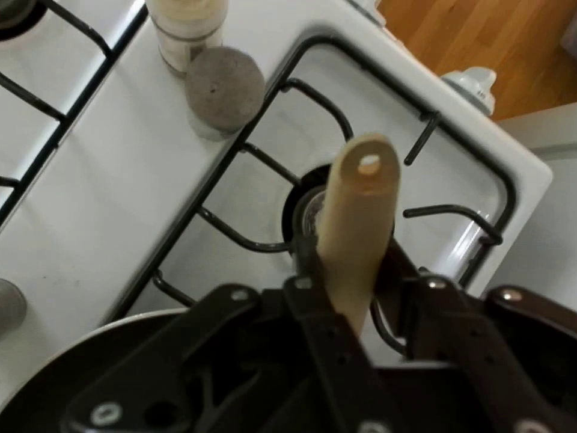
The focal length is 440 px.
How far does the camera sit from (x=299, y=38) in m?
0.344

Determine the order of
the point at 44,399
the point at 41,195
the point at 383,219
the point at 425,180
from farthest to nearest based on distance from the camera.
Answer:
the point at 425,180, the point at 41,195, the point at 44,399, the point at 383,219

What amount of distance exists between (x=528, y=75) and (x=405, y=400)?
1645mm

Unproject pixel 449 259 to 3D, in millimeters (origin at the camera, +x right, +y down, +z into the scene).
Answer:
(141, 38, 397)

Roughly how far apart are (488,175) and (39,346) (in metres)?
0.388

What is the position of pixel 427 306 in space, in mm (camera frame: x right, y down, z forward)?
(37, 24, 121)

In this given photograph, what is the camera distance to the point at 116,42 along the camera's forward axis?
1.030ft

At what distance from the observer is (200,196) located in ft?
1.088

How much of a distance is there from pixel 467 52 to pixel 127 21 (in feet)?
4.404

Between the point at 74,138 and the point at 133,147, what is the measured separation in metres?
0.042

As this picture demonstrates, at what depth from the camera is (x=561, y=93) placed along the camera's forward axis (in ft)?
4.913

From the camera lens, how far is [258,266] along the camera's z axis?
36.1 cm

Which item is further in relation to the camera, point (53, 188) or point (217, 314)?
point (53, 188)

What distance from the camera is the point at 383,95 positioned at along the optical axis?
37.0 cm

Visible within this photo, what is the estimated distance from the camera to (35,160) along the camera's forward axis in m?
0.306

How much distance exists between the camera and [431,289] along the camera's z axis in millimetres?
128

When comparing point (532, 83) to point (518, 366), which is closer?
point (518, 366)

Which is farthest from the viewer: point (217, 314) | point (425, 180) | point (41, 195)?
point (425, 180)

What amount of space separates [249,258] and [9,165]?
19.2 centimetres

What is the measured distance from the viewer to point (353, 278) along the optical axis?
15.5cm

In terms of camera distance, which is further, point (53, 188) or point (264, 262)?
point (264, 262)

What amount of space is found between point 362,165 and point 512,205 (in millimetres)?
312

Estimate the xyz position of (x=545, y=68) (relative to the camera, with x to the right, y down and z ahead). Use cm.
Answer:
(82.6, -47.6, 148.1)
